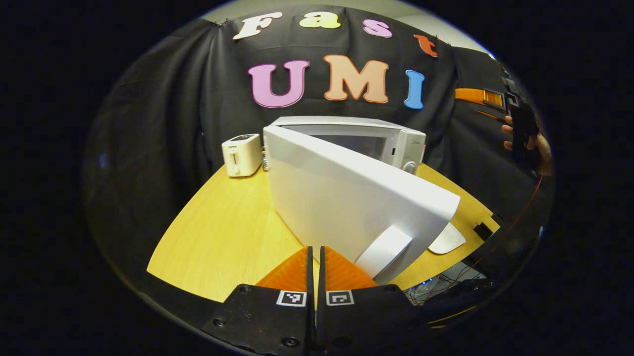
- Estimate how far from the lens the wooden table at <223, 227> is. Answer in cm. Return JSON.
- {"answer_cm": 32.2}
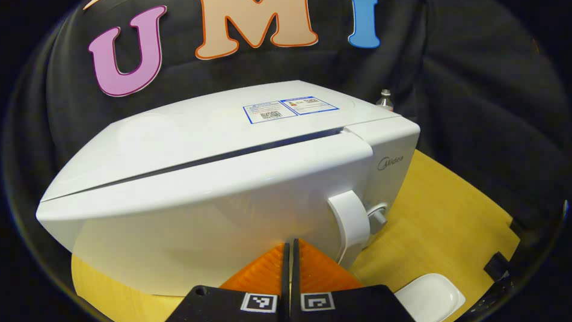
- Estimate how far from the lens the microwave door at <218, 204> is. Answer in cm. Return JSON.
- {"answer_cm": 9.6}
